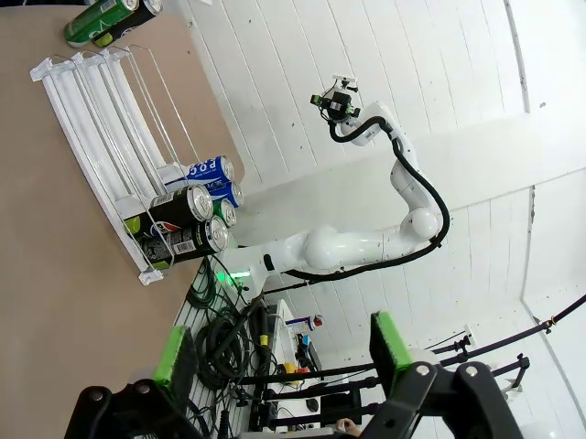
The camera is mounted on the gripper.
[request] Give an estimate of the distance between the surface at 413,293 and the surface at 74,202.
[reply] Close to 2.49 m.
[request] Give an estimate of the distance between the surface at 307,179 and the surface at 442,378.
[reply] Close to 2.01 m.
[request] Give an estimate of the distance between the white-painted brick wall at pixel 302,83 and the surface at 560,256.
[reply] Close to 2.57 m.
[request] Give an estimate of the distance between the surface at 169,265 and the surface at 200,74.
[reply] Close to 0.69 m.
